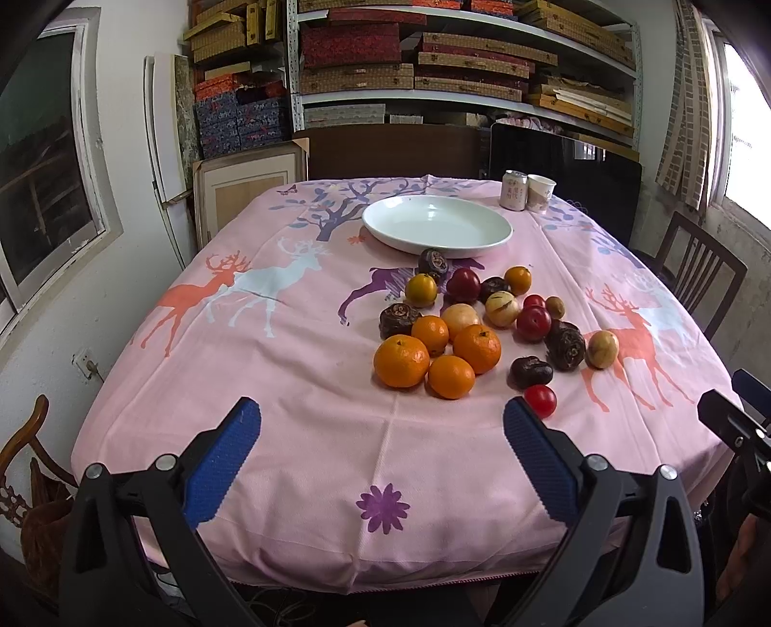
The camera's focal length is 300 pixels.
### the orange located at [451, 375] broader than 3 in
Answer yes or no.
no

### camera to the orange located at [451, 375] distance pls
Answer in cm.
Depth: 23.7 cm.

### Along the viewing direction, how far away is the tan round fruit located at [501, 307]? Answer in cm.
Estimated at 30.1 cm.

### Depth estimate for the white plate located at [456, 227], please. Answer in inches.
20.6 in from the camera.

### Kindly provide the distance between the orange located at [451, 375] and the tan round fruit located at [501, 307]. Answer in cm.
I get 11.3 cm.

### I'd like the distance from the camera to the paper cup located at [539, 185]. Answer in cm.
Its depth is about 57.6 cm.

